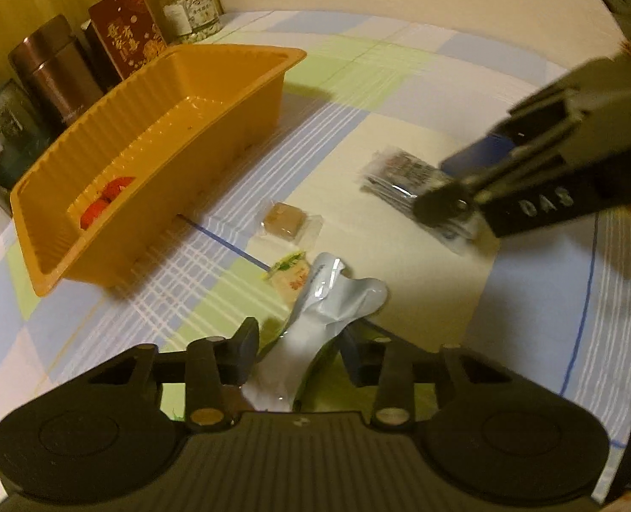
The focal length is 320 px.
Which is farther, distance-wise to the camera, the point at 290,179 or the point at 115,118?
the point at 115,118

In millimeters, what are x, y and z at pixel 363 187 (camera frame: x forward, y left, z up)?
(222, -35, 49)

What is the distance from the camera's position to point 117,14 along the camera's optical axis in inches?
12.26

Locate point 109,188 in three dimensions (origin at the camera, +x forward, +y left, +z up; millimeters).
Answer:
(221, 172, 56)

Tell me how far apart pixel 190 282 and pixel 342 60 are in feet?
1.02

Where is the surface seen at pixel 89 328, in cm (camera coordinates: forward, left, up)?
(19.0, 16.9, -5.6)

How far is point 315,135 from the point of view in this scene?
0.851 feet

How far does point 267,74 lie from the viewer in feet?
0.69

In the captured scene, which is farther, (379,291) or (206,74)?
(206,74)

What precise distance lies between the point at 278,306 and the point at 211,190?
11.9 cm

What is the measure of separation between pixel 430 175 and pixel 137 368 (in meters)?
0.18

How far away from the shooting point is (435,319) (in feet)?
0.55

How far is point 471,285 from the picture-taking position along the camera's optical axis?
0.566 feet

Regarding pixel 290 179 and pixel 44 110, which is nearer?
pixel 290 179

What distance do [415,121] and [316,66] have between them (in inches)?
6.19

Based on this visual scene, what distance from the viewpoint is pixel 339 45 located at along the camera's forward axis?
1.178 ft

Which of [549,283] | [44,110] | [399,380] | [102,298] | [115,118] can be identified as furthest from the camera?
[44,110]

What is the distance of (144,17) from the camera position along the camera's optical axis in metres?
0.35

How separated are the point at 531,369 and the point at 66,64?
608 millimetres

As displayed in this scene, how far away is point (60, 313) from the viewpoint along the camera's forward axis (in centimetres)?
20.0

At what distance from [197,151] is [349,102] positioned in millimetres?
158

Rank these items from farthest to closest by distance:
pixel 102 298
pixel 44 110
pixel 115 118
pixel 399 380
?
pixel 44 110 → pixel 115 118 → pixel 102 298 → pixel 399 380

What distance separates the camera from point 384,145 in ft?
0.79
